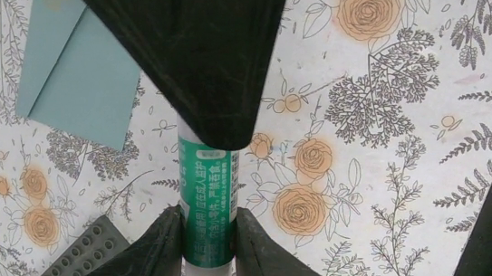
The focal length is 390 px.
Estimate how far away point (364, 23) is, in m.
0.259
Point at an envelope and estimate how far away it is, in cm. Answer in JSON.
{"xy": [78, 84], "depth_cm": 32.6}
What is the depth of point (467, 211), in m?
0.261
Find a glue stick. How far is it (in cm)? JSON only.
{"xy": [208, 164], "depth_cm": 12.2}
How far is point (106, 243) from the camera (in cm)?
33.2
